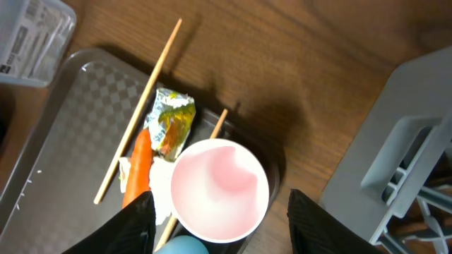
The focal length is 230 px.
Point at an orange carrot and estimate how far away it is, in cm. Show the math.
Location: (137, 187)
Opposite edges: (131, 167), (149, 171)
Size in the image = sqrt((149 - 131)**2 + (171 - 167)**2) = 18 px
Real size ~ 2.0 cm
Depth = focal length * real size / size in the image = 230 * 2.0 / 18 = 25.6 cm
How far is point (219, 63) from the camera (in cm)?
25.9
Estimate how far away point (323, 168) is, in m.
0.236
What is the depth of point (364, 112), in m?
0.229
